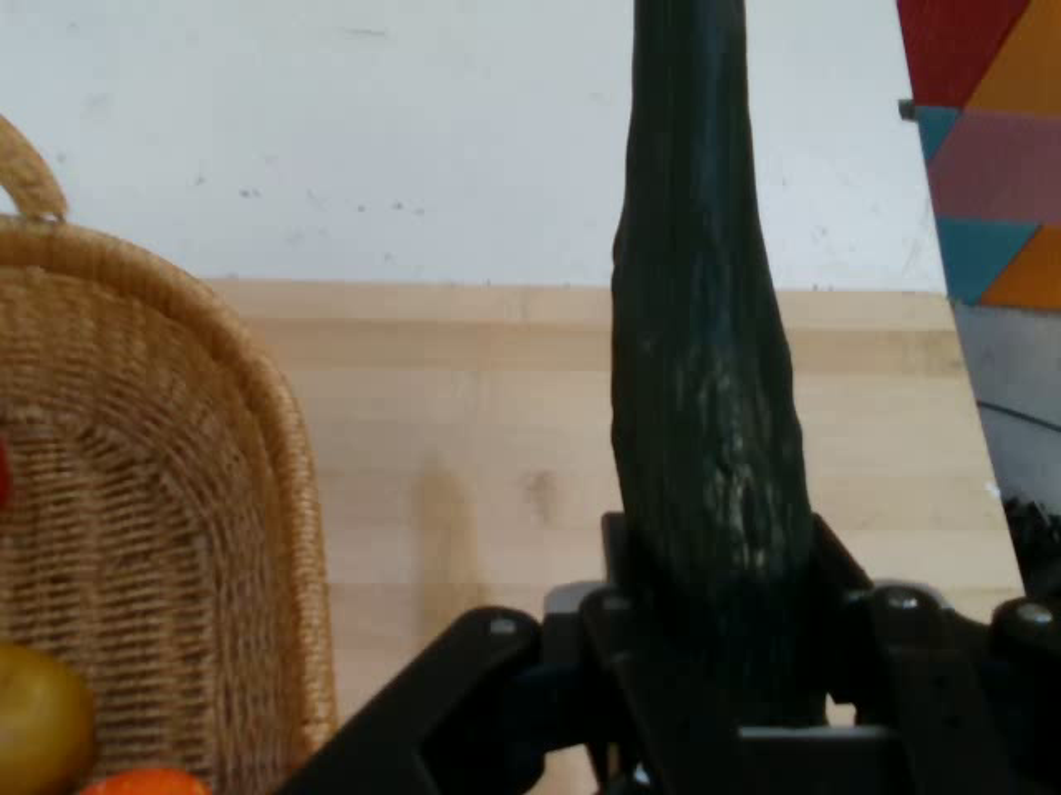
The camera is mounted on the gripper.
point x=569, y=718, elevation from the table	228 mm
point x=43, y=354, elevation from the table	28 mm
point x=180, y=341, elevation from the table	56 mm
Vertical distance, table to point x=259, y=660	19 mm
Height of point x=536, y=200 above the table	0 mm
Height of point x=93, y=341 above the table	36 mm
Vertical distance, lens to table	365 mm
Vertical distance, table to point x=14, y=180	101 mm
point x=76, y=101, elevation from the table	0 mm
